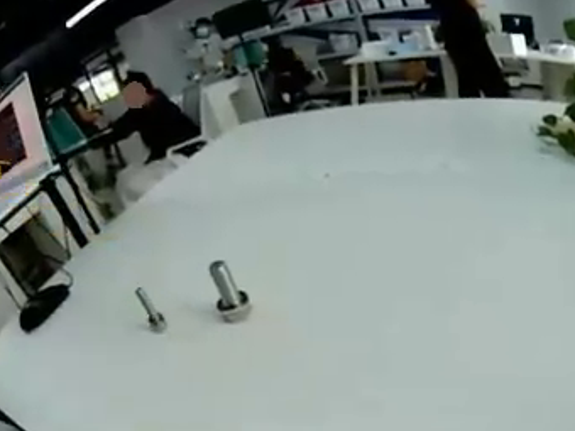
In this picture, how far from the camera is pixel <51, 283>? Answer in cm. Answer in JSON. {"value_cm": 57.3}
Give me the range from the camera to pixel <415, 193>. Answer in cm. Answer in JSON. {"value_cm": 53.1}
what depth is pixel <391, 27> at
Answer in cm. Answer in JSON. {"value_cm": 501.3}
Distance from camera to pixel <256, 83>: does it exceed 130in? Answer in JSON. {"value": true}
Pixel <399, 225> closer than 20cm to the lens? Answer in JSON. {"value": false}
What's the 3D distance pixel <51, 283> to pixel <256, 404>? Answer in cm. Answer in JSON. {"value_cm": 53.3}
